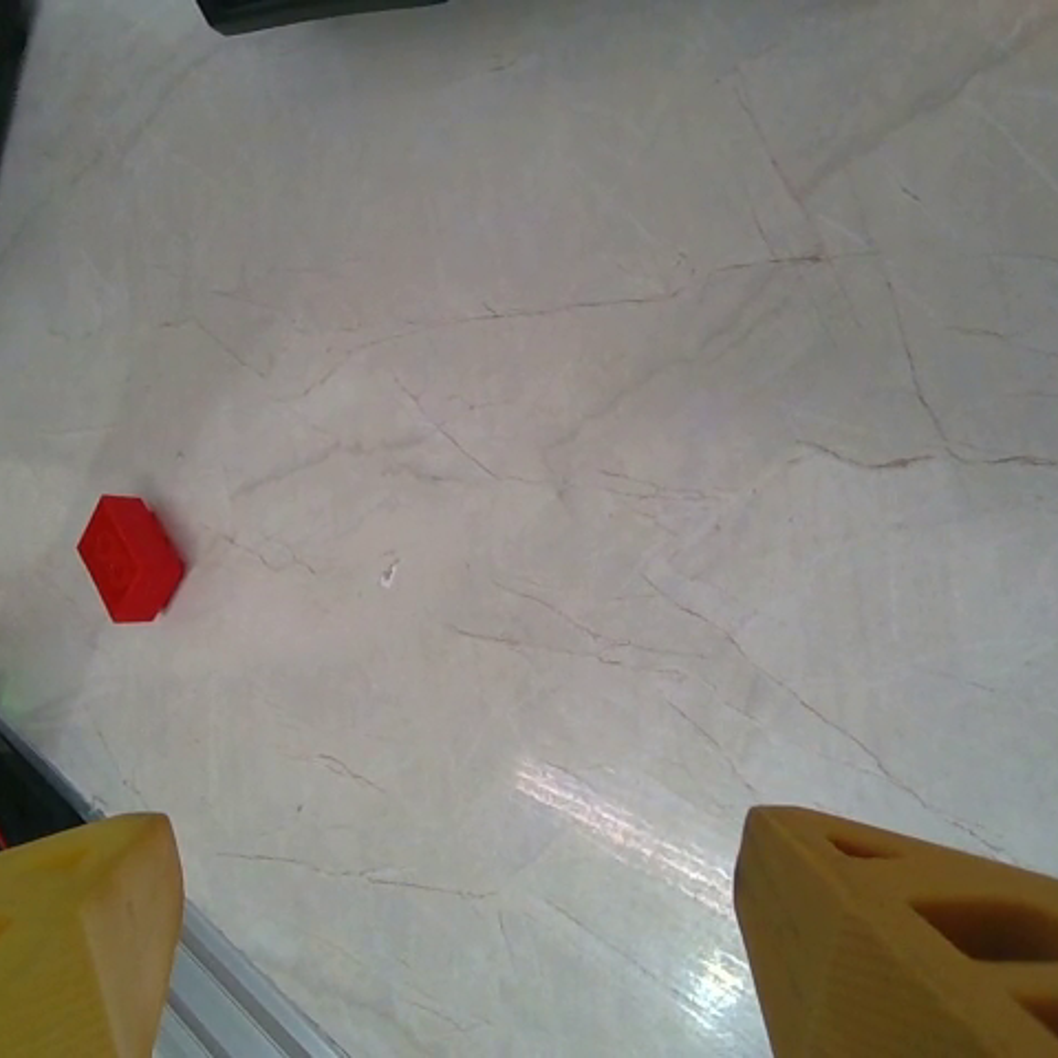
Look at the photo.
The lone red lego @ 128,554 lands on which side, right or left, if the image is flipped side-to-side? Right
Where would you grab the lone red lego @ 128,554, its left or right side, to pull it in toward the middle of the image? Right
